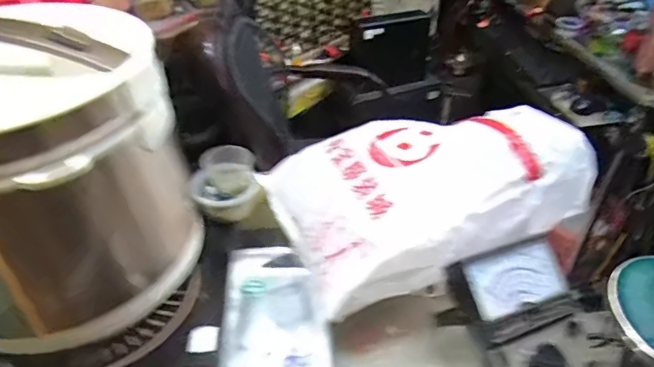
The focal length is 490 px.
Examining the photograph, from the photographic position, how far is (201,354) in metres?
0.501

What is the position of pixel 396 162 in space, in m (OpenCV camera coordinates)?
(0.086, -0.026, 0.594)

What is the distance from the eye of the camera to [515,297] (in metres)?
0.482

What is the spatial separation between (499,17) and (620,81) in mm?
613

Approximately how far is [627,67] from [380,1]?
3.314ft

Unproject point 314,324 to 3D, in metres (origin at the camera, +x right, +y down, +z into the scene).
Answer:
(-0.013, 0.163, 0.569)

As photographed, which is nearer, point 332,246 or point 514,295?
point 514,295

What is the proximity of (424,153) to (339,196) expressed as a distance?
119 mm

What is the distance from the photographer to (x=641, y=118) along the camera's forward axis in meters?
1.198

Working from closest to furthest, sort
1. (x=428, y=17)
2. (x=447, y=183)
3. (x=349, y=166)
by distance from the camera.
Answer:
(x=447, y=183) < (x=349, y=166) < (x=428, y=17)

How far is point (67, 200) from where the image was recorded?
0.499 m

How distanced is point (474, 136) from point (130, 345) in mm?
443

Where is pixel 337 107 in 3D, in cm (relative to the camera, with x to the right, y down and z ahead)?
(4.3, -30.4, 193.8)

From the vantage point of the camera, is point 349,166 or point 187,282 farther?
point 349,166

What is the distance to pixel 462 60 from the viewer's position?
188.0 cm

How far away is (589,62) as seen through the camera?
1.328 meters

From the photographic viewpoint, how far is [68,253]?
1.679ft

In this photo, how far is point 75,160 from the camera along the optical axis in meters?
0.391

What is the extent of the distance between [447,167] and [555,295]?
180 mm

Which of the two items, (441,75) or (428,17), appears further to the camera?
(441,75)

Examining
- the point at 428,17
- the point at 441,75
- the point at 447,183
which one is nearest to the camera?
the point at 447,183

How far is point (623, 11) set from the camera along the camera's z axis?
1392 mm

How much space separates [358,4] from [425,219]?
159.5 cm
